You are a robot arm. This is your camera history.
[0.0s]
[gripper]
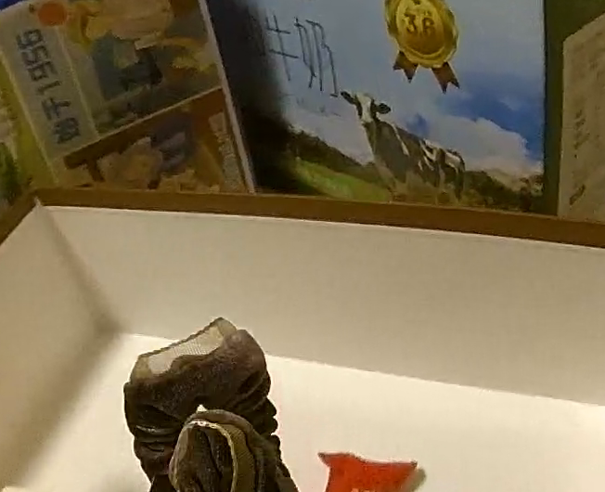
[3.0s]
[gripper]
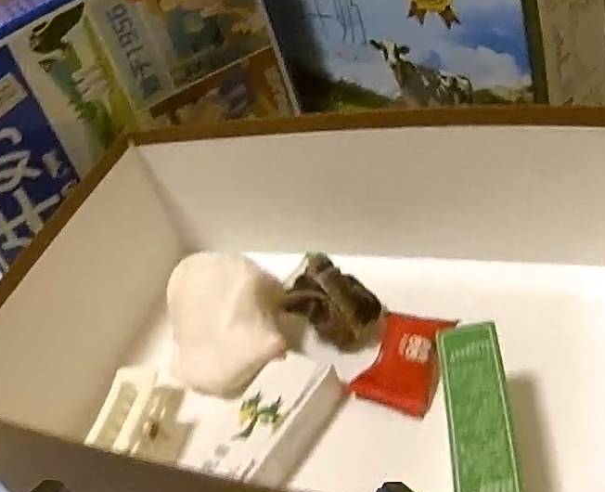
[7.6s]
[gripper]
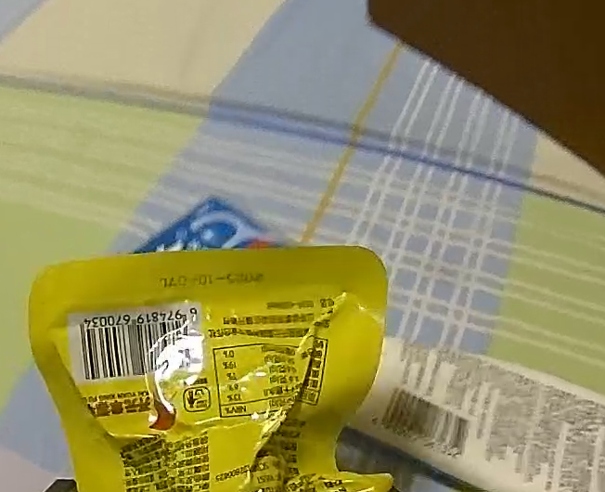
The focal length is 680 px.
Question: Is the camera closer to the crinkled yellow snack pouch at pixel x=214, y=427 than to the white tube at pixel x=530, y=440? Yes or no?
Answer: yes

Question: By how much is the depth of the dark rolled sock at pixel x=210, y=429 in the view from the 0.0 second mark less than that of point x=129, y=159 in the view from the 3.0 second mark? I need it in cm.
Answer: 36.7 centimetres

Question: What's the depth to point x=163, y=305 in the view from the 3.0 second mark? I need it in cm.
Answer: 51.3 centimetres

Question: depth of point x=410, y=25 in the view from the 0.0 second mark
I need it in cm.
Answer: 34.7 centimetres

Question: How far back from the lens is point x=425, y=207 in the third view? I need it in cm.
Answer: 27.0 centimetres

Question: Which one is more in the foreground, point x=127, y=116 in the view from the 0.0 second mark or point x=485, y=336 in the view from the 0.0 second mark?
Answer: point x=485, y=336 in the view from the 0.0 second mark

